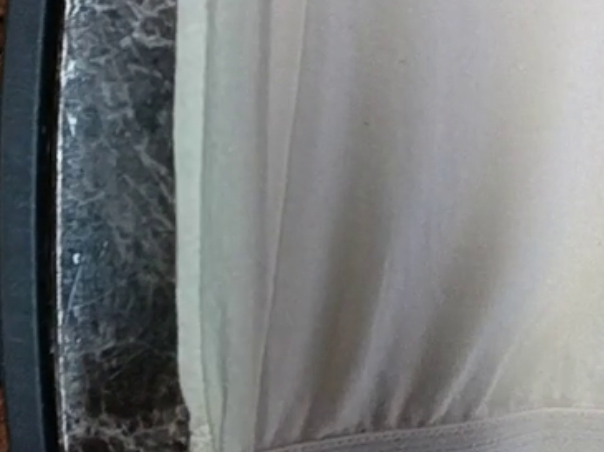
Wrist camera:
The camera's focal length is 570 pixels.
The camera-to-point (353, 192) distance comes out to 10.1 cm.
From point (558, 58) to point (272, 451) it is 9.7 cm.
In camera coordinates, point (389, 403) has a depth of 10.6 cm.
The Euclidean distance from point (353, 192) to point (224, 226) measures 2.4 cm.
